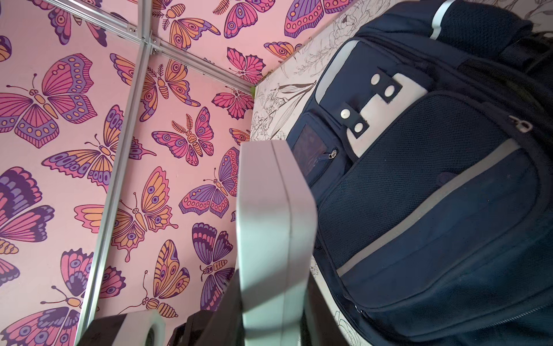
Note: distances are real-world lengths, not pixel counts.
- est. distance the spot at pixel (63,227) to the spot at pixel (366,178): 73 cm
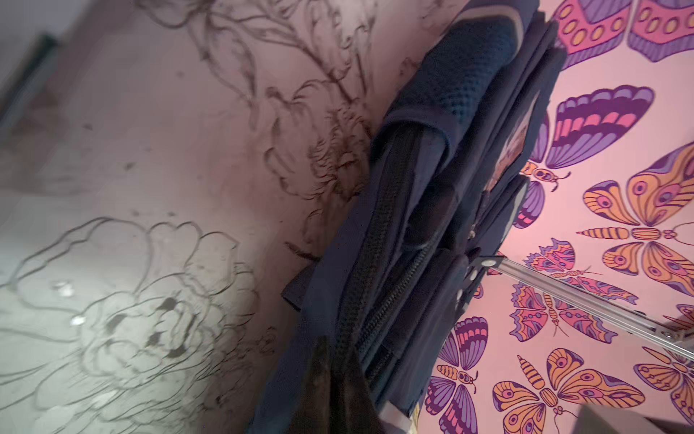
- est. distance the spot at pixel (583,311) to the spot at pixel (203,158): 95 cm
